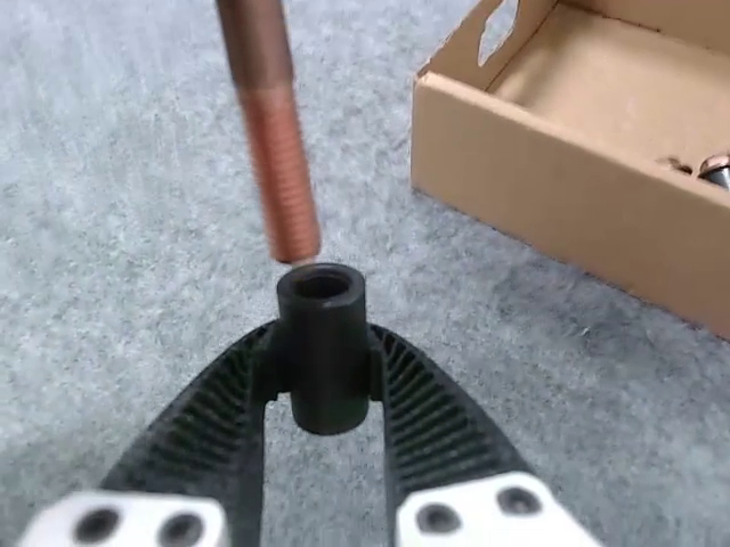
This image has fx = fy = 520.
Roughly how far is the spot at (x=96, y=170) from the black sleeve near (x=324, y=352) in the actual scene? Report lengths in centimetres. Answer in JSON. -> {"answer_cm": 20.6}
Is it the black sleeve near (x=324, y=352) or the spot at (x=70, y=342) that's farther from the camera? Answer in JSON. -> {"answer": "spot at (x=70, y=342)"}
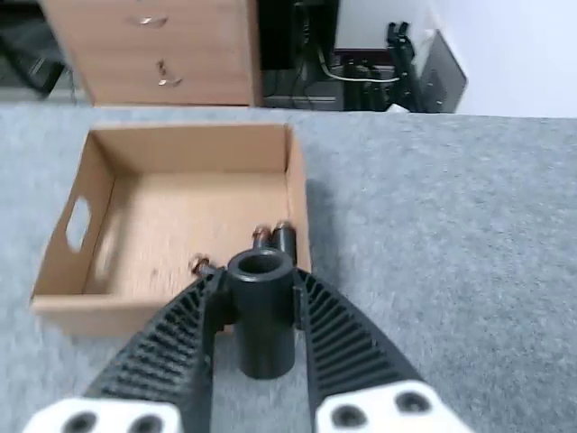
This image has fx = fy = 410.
Roughly how far is the black sleeve near (x=262, y=319) from the spot at (x=126, y=89) in the actual scene? Report lengths in centimetres. Answer in JSON. -> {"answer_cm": 121.5}
Is it the spot at (x=562, y=317) or the black sleeve near (x=262, y=319) that's farther from the camera? Answer in JSON. -> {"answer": "spot at (x=562, y=317)"}
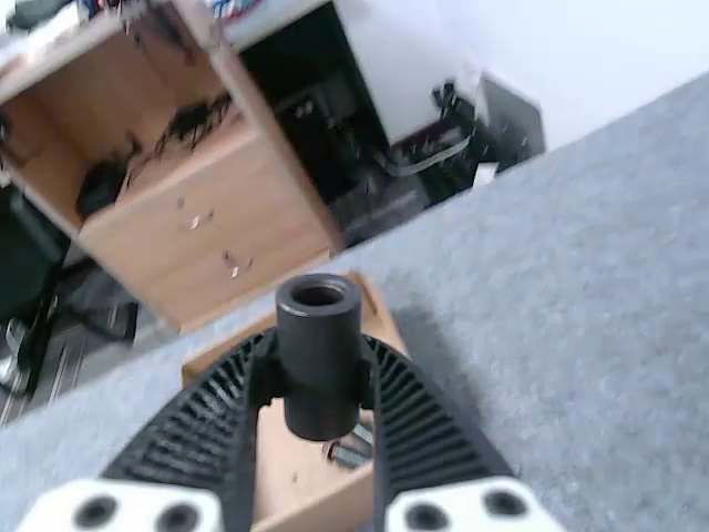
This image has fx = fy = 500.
Roughly how far is the box near (x=379, y=316) from the dark sleeve near (x=319, y=311) in the actual scene? Report lengths in centimetres. Answer in JSON. -> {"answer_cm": 34.5}
Is it the dark sleeve near (x=319, y=311) or the box near (x=379, y=316) that's farther from the camera? Answer in JSON. -> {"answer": "box"}
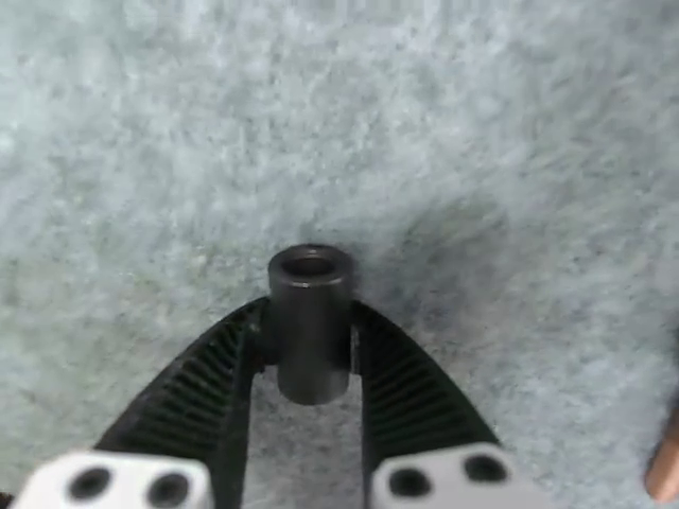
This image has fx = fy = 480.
Roughly how far is the spot at (x=564, y=445) from the black sleeve near (x=310, y=351) in the actual scene? Report lengths in centimetres. Answer in JSON. -> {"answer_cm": 9.7}
Is it the spot at (x=564, y=445) or the black sleeve near (x=310, y=351) that's farther from the camera? Answer in JSON. -> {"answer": "spot at (x=564, y=445)"}
